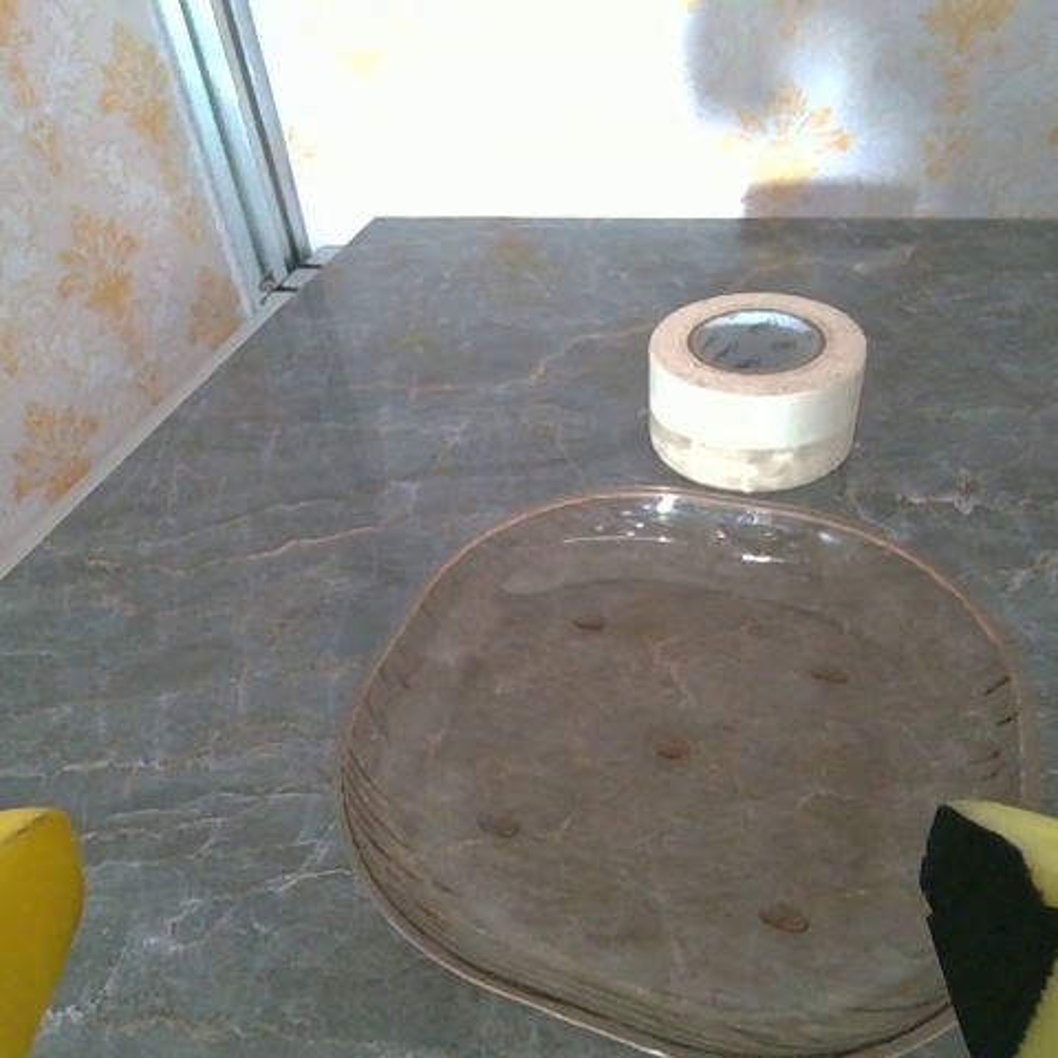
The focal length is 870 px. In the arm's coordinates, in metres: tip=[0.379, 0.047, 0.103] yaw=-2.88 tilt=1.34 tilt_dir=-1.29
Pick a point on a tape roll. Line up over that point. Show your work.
Tape roll: pixel (757, 391)
Where the gripper would land: below the image
Gap right in the image: about 0.073 m
Gap up in the image: about 0.176 m
Image right, in the arm's axes = (cos(yaw), sin(yaw)) = (cos(-2.88), sin(-2.88)) = (-0.966, -0.259)
Image up, in the arm's axes = (-sin(yaw), cos(yaw)) = (0.259, -0.966)
Move = gap right * image right + gap up * image up = 0.073 * (-0.966, -0.259) + 0.176 * (0.259, -0.966) = (-0.025, -0.189) m
Goal = tip + move = (0.379, 0.047) + (-0.025, -0.189) = (0.354, -0.142) m
Length of the move = sqrt((-0.025)^2 + (-0.189)^2) = 0.191 m
Already lined up (within 0.02 m)? 0.191 >= 0.02, so no
